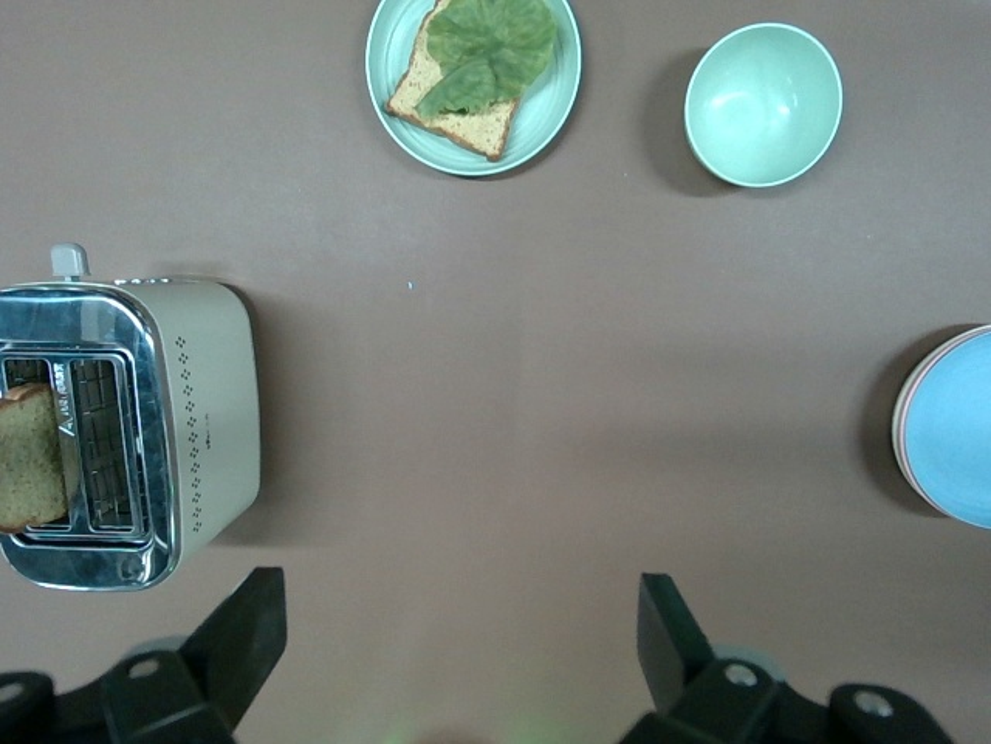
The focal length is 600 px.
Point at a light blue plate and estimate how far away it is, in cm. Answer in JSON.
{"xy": [945, 403], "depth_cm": 57.7}
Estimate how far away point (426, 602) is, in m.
0.669
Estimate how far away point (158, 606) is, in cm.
68.4
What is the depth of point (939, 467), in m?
0.585
